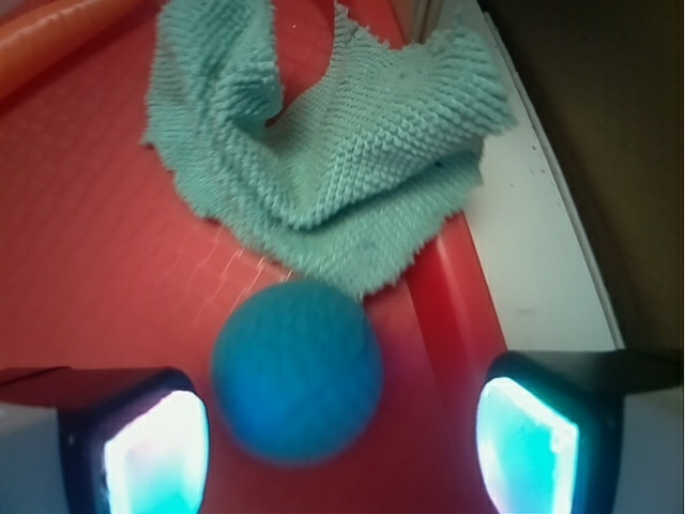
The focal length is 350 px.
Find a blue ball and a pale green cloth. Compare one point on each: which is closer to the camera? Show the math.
Blue ball: at (297, 371), depth ≈ 7.0 cm
Pale green cloth: at (322, 140), depth ≈ 9.3 cm
Comparison: 7.0 < 9.3
Closer: blue ball
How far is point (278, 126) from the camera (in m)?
0.108
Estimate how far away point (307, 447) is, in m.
0.071
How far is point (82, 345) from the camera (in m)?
0.108
